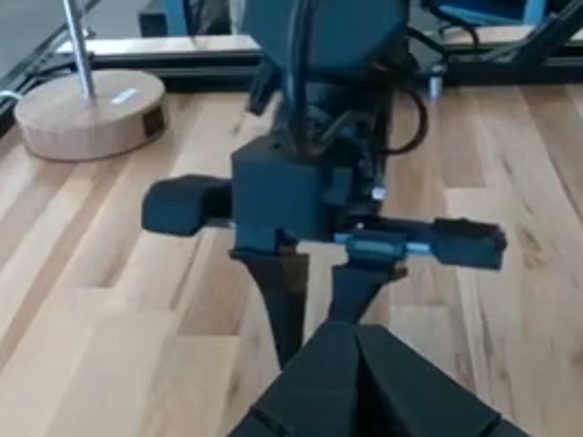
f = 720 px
### Depth estimate for the point at (x=557, y=243), please. Answer in centimeters. A rough figure will do.
48 cm

### Given the point at (x=511, y=358) and the point at (x=62, y=144), return the one closer to the camera.
The point at (x=511, y=358)

### Range to the point at (x=20, y=334) (centimeters)? A rough figure will do.
44 cm

### Which lies at the greater depth: the point at (x=292, y=263) or the point at (x=394, y=18)?
The point at (x=292, y=263)

### Check: the point at (x=162, y=49) nearer than 34 cm to camera? Yes or no?
No

